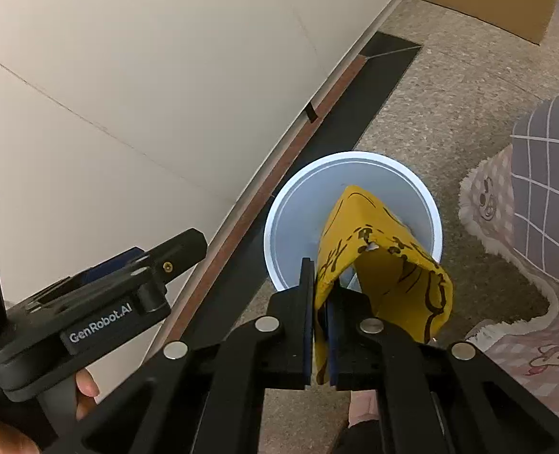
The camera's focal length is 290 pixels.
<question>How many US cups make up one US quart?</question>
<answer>One US quart is equal to four US cups.</answer>
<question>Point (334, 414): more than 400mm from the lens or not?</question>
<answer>Yes</answer>
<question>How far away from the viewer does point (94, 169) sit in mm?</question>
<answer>372</answer>
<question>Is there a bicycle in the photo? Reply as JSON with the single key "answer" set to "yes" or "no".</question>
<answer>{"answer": "no"}</answer>
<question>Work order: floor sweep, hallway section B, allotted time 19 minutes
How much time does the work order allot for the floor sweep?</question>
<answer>The work order allots 19 minutes.</answer>
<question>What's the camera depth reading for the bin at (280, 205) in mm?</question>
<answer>440</answer>
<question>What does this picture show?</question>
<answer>A black gripper holds a crinkled yellow item with dark markings above a pale container on a speckled floor, with a checked cloth off to the right.</answer>
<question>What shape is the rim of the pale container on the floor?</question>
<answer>Round, like a circle</answer>
